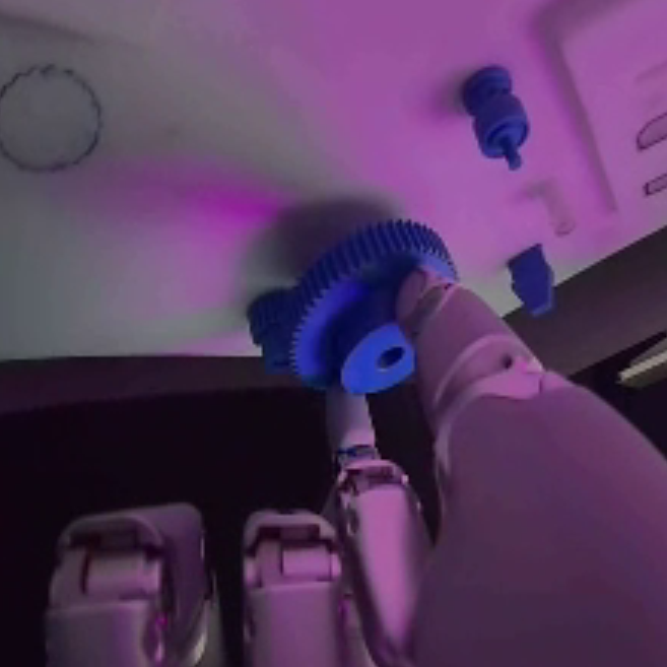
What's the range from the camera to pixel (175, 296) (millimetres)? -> That's 145 millimetres.
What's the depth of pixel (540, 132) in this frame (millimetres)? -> 119 millimetres, roughly.
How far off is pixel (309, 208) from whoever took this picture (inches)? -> The depth is 5.1 inches.
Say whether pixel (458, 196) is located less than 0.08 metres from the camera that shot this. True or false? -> False.
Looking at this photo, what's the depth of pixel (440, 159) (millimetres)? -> That's 125 millimetres.
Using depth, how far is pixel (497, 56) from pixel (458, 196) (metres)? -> Close to 0.053 metres.
